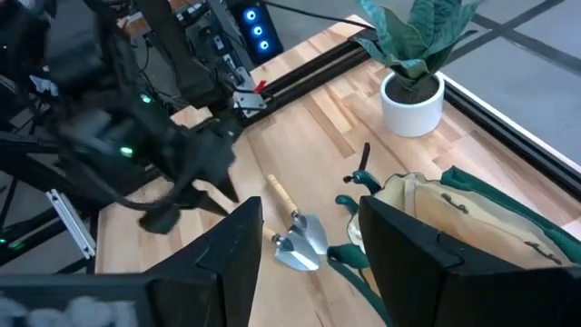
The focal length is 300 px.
Where along the depth axis is pixel 54,40, counting from the camera? A rough figure will do.
0.26 metres

what's the gap in depth from pixel 161,46 to pixel 496,56
A rough figure will do.
1.12 metres

Can you tell how far pixel 83,71 is from the camera? A rough figure will do.
0.27 metres

